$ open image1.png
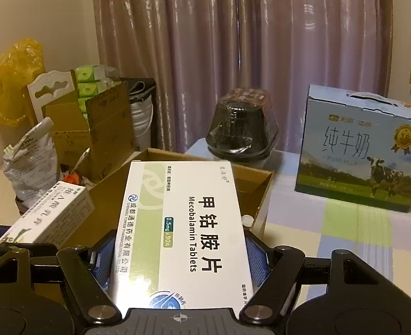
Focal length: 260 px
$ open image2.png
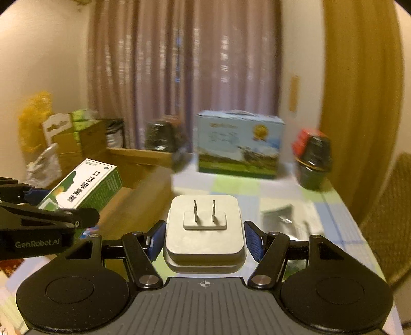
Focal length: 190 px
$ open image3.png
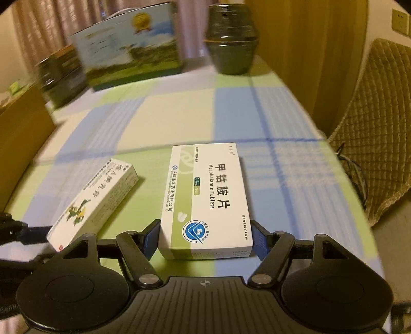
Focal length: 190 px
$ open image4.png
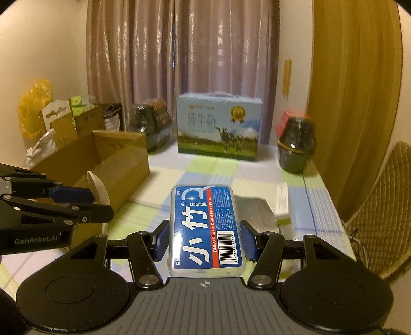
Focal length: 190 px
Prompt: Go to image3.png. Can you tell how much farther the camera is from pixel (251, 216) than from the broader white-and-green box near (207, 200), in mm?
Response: 33

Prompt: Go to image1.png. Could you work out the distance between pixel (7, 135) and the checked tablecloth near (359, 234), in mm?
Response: 1696

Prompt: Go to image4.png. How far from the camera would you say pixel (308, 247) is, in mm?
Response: 74

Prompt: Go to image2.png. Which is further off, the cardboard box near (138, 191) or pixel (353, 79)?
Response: pixel (353, 79)

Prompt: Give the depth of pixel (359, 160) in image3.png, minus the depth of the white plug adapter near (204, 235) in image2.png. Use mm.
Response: 418

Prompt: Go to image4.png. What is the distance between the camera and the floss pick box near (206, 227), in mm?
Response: 124

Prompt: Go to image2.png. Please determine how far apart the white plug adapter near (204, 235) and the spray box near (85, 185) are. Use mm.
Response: 133

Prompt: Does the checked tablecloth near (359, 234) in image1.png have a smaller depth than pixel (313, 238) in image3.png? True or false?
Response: False.

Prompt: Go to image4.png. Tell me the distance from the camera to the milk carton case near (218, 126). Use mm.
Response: 599

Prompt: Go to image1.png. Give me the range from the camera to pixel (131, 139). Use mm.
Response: 1416

